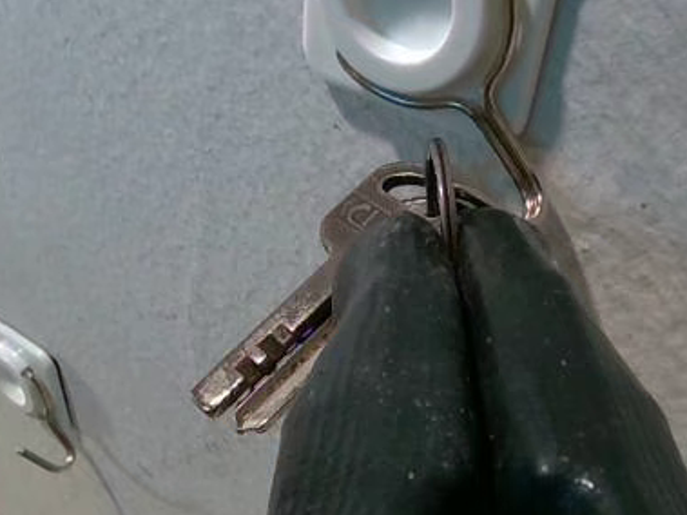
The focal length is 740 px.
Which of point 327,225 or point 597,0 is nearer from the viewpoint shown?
point 597,0

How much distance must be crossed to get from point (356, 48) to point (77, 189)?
121 mm

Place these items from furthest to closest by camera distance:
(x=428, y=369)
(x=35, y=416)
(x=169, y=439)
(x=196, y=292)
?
(x=35, y=416)
(x=169, y=439)
(x=196, y=292)
(x=428, y=369)

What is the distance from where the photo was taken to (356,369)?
0.07 m

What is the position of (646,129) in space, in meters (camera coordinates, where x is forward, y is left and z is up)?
(0.098, -0.042, 0.018)

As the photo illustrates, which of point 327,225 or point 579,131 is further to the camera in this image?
point 327,225

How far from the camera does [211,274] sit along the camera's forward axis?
0.614ft

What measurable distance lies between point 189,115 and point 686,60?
4.17 inches

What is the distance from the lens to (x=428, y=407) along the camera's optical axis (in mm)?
61

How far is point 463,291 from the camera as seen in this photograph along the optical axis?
0.09 meters

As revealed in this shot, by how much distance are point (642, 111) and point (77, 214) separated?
0.542 ft

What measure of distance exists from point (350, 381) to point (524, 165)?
0.199ft

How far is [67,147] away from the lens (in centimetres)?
20.0

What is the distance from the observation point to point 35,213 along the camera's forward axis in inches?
9.03

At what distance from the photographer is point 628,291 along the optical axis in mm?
113

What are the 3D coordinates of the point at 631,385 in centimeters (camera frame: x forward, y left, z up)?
(6.5, -2.6, -1.2)

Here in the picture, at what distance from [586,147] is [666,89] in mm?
15

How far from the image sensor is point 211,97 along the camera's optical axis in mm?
154

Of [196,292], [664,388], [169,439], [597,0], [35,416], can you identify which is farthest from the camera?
[35,416]

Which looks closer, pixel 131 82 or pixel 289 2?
pixel 289 2

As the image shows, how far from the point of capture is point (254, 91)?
0.476ft

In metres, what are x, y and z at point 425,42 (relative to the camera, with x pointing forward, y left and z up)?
(0.108, -0.012, 0.032)
